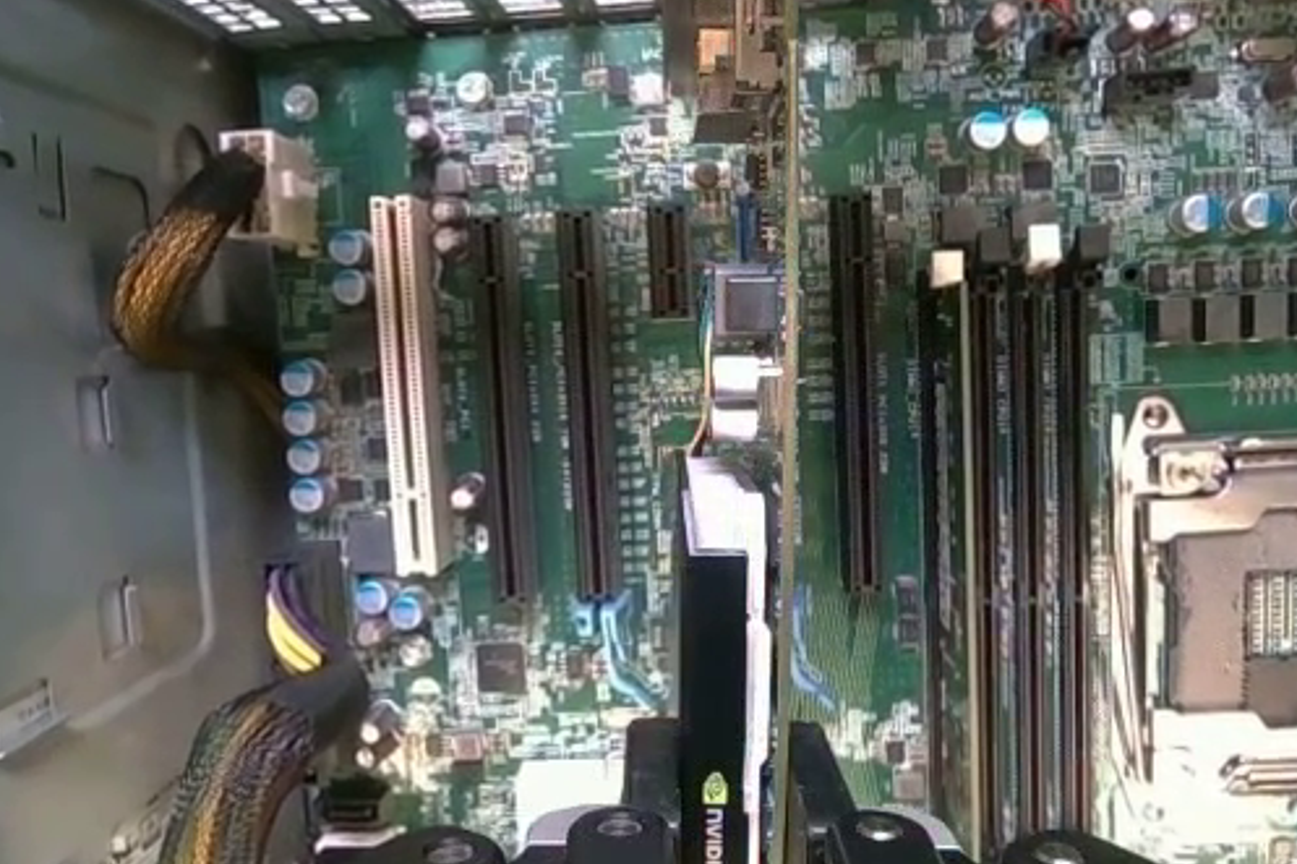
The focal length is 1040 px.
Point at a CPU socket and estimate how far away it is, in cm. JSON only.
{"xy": [1287, 596], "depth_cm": 23.4}
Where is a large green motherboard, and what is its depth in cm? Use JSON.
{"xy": [1212, 385], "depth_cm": 23.1}
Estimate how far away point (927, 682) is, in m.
0.242
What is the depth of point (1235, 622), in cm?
23.5
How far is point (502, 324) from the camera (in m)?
0.231
